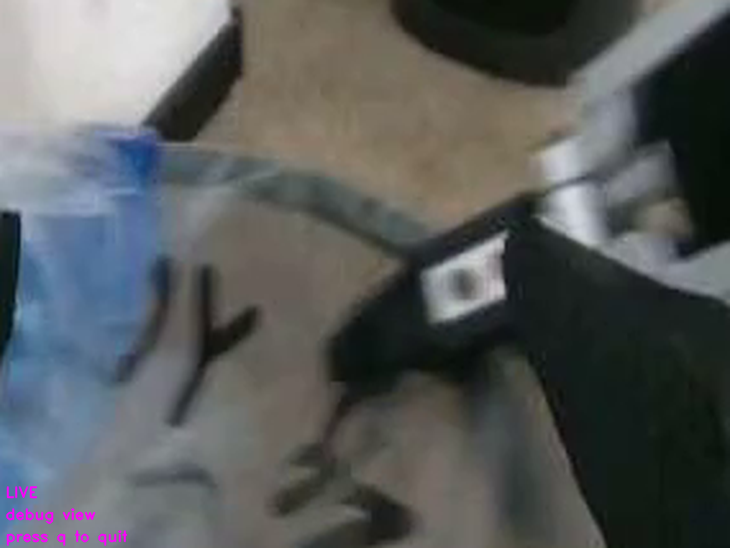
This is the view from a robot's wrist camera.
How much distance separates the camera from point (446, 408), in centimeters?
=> 20.4cm
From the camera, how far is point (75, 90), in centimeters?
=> 55.9cm
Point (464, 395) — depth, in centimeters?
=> 20.2cm
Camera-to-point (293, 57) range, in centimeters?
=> 83.6cm
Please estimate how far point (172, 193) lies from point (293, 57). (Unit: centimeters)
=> 66.4cm
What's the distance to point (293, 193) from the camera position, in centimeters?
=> 21.1cm
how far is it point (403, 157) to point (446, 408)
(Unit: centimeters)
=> 55.7cm
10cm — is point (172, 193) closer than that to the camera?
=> no
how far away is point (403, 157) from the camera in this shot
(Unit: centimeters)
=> 75.2cm
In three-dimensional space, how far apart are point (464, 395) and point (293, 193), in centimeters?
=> 5.5cm
